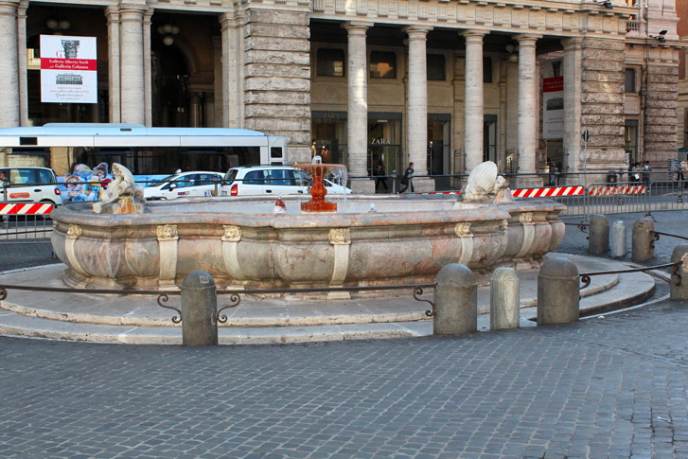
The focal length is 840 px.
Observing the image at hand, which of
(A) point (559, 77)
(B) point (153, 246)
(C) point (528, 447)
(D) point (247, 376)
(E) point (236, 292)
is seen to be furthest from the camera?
(A) point (559, 77)

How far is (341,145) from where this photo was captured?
4154 cm

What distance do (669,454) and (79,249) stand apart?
821 centimetres

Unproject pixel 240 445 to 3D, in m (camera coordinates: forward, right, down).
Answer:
(5.72, -0.70, 1.46)

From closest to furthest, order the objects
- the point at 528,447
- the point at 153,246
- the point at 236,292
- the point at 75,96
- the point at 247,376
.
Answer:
1. the point at 528,447
2. the point at 247,376
3. the point at 236,292
4. the point at 153,246
5. the point at 75,96

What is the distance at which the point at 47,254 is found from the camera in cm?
1751

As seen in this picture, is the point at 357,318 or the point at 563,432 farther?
the point at 357,318

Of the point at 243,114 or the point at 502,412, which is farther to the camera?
the point at 243,114

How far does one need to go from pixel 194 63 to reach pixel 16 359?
103 feet

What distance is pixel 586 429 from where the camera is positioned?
599 centimetres

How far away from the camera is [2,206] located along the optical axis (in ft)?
68.5

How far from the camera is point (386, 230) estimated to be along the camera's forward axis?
1054 centimetres

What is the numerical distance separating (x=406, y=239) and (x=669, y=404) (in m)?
4.66

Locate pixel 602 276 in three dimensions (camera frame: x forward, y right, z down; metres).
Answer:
(12.79, 3.93, 0.72)

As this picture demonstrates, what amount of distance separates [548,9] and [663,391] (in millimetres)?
34243

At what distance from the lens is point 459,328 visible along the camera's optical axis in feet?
29.9

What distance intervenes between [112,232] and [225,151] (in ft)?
64.1

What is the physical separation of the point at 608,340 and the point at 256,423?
4467 mm

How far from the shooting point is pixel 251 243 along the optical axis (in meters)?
10.6

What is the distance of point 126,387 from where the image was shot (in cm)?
719

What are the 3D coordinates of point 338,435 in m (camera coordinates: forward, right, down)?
(5.90, -0.04, 1.44)

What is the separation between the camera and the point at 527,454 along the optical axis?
18.0ft
